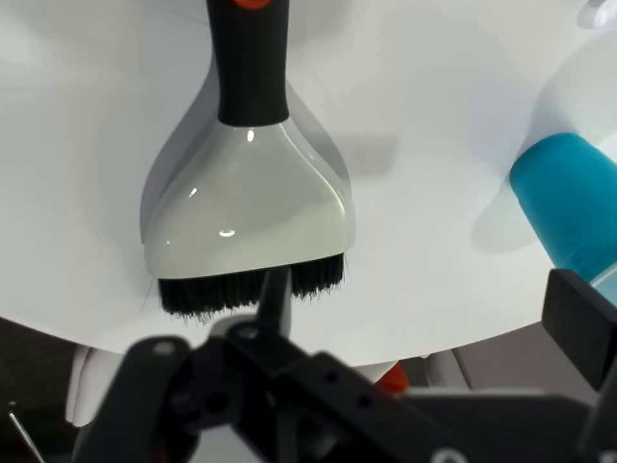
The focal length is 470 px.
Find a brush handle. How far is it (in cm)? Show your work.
Position in the image: (248, 21)
Edges: (216, 63), (285, 63)
Apparent size = 285 - 216 = 69 px
Physical size ≈ 3.3 cm
Depth = focal length * physical size / apparent size = 470 * 3.3 / 69 = 22.5 cm
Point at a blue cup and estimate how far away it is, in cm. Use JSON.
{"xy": [614, 235], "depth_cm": 28.1}
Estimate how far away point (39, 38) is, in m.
0.209
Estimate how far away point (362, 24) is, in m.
0.246
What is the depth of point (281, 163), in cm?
28.4
